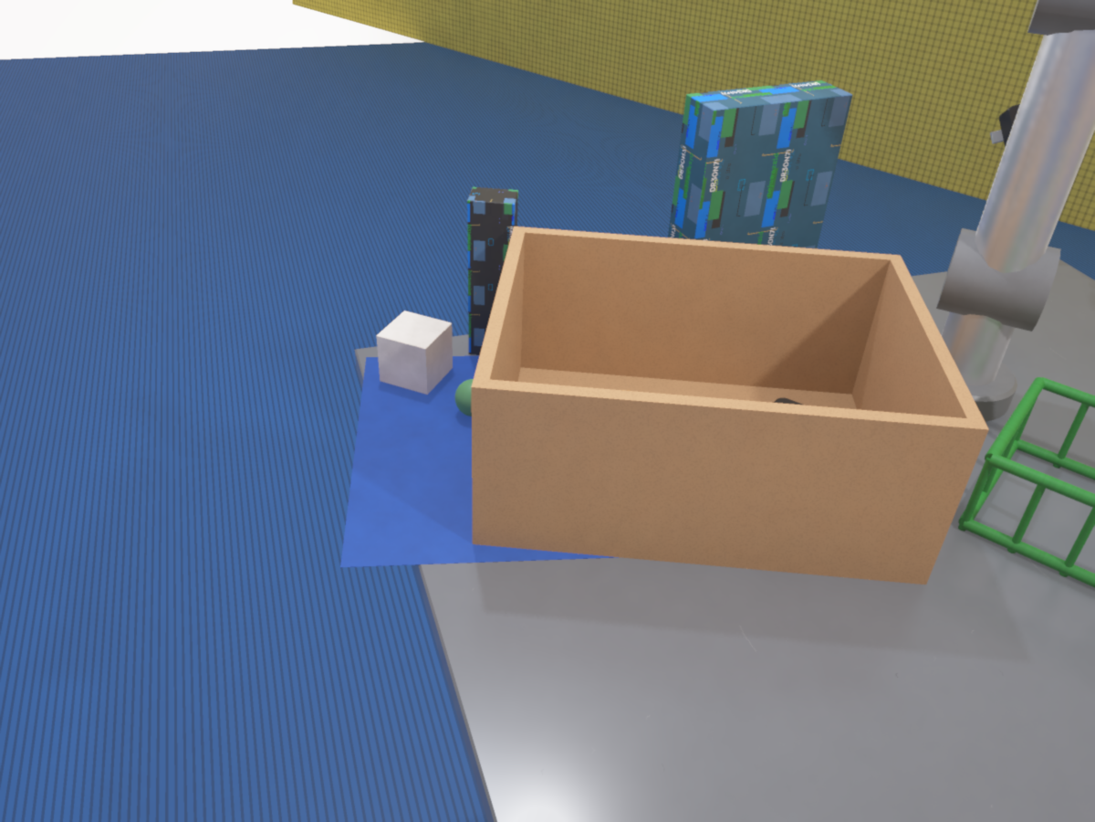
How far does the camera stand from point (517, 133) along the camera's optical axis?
13.053ft

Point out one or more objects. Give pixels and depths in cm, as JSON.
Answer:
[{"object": "cube", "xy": [415, 352], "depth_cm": 98.2}]

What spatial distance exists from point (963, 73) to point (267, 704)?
326.9cm

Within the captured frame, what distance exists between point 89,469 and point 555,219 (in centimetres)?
179.2

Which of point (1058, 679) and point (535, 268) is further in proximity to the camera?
point (535, 268)

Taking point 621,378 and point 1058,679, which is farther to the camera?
point 621,378

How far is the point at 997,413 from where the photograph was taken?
1.006m

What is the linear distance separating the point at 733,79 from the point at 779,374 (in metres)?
3.370

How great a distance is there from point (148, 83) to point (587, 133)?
208.3cm

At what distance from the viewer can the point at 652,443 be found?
743mm

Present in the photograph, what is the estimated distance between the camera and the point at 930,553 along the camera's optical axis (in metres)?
0.787

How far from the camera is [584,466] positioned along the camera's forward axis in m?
0.763

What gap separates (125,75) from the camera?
4.401 meters

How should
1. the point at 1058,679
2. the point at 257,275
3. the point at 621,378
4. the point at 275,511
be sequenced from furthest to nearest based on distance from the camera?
the point at 257,275
the point at 275,511
the point at 621,378
the point at 1058,679

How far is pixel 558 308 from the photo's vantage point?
100.6 centimetres

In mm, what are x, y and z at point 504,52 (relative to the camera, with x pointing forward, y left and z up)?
(4782, 224, 1853)

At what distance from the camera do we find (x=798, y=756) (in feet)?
2.181

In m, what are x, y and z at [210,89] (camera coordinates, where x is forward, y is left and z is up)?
(4.279, 1.560, 1.484)
